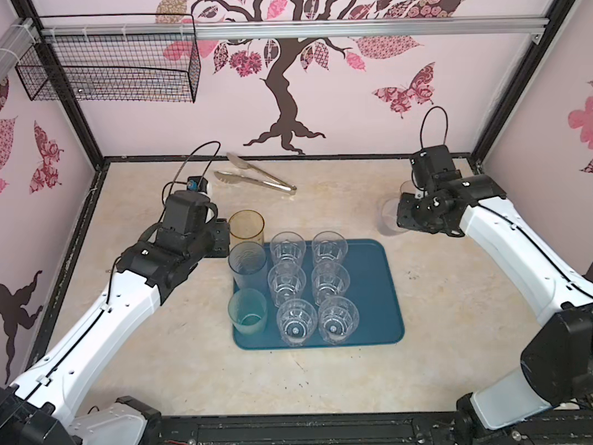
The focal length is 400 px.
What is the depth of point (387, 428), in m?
0.785
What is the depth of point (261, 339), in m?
0.875
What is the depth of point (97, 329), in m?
0.465
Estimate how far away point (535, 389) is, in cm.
48.9
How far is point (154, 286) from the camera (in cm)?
52.2
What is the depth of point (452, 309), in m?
0.932
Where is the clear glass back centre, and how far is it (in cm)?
(338, 318), 89.8 cm
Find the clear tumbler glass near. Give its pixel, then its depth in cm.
(328, 279), 94.5 cm
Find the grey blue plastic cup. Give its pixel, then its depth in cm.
(247, 261), 92.1 cm
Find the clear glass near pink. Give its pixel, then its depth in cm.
(287, 247), 101.1 cm
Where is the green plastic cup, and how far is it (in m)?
(247, 307), 0.868 m
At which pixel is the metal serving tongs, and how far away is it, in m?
(234, 158), 1.189 m
